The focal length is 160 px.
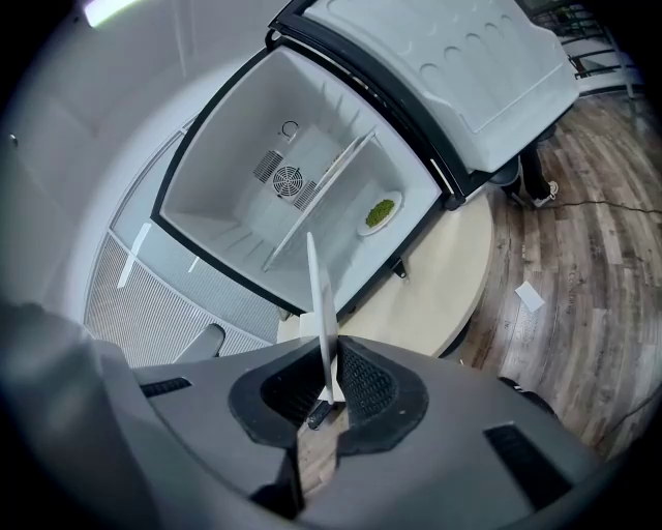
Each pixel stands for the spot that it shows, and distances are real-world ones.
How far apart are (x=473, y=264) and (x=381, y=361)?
0.766ft

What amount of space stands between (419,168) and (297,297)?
358 millimetres

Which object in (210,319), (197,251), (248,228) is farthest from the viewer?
(210,319)

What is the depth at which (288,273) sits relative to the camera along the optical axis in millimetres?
377

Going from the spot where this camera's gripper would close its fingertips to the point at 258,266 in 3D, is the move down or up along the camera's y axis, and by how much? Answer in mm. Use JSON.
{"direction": "up", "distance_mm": 43}

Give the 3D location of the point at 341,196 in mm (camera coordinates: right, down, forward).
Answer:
(28, -193, 439)

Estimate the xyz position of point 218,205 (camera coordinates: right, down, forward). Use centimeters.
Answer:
(-30.4, -15.0, 35.1)

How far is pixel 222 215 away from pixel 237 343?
122.1cm

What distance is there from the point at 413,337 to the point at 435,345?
3.9cm

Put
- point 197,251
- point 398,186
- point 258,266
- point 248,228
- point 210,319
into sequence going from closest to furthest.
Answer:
point 197,251, point 258,266, point 398,186, point 248,228, point 210,319

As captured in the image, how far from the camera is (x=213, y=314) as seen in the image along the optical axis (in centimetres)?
105.6

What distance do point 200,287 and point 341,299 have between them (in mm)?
1275

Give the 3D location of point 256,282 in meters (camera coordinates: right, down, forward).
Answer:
(-0.145, 0.039, 0.278)

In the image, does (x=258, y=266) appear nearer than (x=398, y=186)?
Yes

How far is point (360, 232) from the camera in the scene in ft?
1.360

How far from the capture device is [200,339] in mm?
126

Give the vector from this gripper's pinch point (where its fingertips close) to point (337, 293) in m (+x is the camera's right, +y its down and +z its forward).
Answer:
(0.019, 0.021, 0.251)

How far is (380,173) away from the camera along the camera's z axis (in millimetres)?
370

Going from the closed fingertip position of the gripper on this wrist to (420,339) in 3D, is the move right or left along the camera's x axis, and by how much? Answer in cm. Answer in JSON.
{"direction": "right", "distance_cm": 14.0}

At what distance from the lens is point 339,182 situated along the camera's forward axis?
426 mm

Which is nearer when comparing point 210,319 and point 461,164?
point 461,164

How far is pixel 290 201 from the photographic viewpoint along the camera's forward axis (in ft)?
1.381

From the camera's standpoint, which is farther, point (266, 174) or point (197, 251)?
point (266, 174)

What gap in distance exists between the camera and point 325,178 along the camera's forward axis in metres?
0.273

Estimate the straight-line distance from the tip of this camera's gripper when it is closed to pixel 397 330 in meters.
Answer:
0.194

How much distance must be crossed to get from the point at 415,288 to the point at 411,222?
0.442 ft

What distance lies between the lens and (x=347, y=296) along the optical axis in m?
0.332
